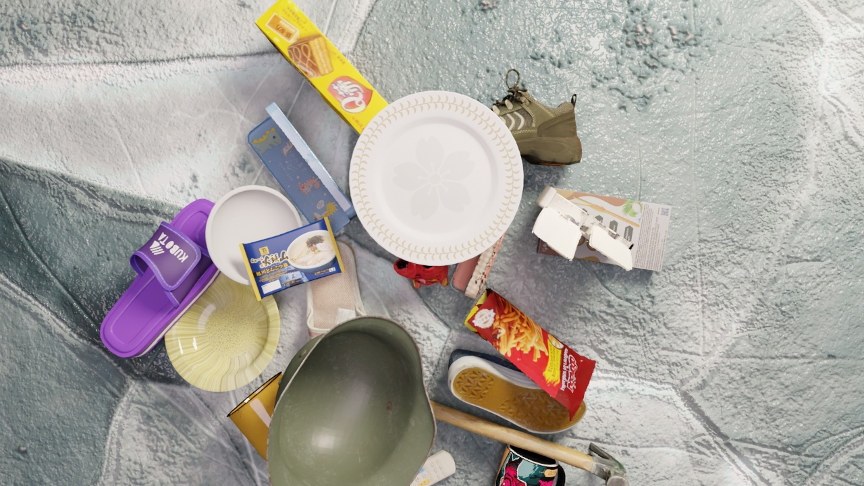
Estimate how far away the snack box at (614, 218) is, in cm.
95.2
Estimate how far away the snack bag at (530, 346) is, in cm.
92.0
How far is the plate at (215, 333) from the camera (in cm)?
95.2
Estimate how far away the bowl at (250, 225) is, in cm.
93.4
